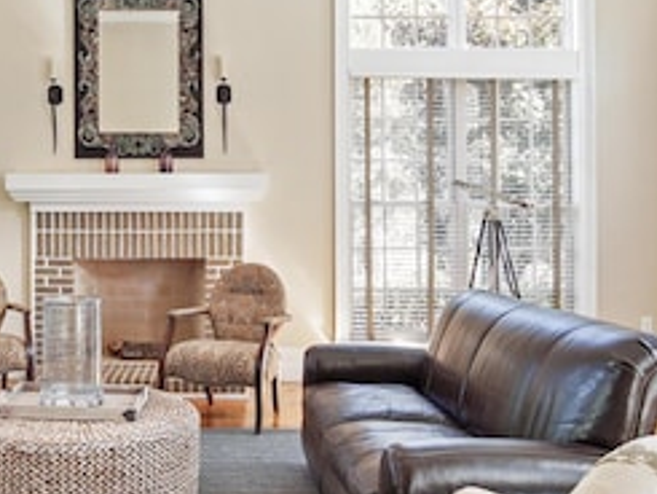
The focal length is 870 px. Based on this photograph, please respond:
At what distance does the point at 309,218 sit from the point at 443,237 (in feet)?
3.24

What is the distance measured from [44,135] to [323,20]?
83.1 inches

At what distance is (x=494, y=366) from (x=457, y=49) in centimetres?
370

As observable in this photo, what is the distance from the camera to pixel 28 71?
587cm

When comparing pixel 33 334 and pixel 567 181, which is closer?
pixel 33 334

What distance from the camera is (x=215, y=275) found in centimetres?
601

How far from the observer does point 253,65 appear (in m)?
6.20

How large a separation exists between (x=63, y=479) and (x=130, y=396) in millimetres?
695

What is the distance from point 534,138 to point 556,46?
0.65 m

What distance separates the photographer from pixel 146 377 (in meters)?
5.75

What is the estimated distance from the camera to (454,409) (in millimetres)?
3574

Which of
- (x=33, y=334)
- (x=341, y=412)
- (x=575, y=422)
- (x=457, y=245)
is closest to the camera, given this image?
(x=575, y=422)

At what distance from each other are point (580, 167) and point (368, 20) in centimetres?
181

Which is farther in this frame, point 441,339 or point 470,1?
point 470,1

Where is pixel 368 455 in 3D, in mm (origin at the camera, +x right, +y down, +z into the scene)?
(111, 641, 2770)

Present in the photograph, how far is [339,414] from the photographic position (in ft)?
11.1

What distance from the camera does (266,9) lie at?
6222 millimetres

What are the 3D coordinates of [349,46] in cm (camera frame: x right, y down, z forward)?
(11, -140, 636)

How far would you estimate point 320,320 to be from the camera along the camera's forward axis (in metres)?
6.30

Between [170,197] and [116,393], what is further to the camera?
[170,197]

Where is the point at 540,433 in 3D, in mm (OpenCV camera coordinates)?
(606, 559, 2807)

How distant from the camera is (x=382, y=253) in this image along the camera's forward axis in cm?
648

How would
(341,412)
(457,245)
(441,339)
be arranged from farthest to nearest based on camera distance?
(457,245) → (441,339) → (341,412)
